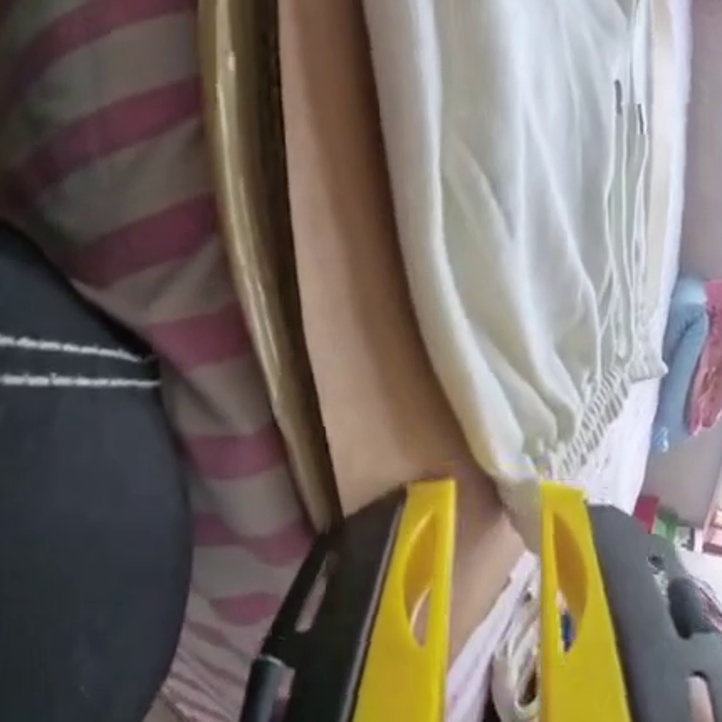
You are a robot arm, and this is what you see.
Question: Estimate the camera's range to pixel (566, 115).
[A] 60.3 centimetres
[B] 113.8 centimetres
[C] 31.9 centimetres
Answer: C

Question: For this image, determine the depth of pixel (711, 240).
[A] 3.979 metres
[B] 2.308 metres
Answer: B

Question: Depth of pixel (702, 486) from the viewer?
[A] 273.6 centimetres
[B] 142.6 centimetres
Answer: A

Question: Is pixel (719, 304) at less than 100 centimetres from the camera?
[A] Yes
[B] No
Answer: B

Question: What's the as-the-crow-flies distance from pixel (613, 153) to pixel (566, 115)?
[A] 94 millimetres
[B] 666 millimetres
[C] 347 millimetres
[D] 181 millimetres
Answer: A

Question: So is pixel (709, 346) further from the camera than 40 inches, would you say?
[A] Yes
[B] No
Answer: A

